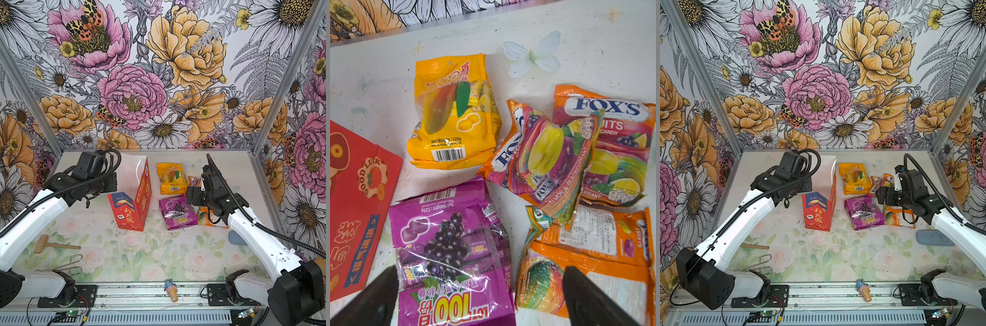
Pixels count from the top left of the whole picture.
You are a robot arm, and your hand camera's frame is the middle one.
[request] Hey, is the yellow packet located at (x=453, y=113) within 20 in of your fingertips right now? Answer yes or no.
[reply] Yes
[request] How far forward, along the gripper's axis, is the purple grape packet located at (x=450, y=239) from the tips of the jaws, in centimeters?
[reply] 10.2 cm
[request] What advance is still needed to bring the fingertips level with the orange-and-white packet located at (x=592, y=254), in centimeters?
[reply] 8.0 cm
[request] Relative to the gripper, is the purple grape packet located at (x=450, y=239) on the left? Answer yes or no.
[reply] Yes
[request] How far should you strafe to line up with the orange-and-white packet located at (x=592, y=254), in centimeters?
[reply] Right: 12.6 cm
